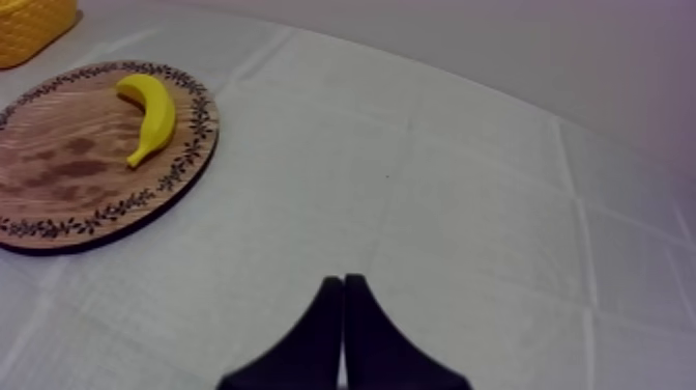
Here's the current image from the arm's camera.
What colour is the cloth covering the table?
The cloth is a greyish white.
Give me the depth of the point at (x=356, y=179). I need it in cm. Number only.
39.0
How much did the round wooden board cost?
Can't tell from the photo.
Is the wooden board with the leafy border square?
No, the wooden board is round.
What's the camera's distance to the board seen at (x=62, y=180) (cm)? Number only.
29.6
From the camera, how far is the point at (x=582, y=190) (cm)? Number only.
46.9
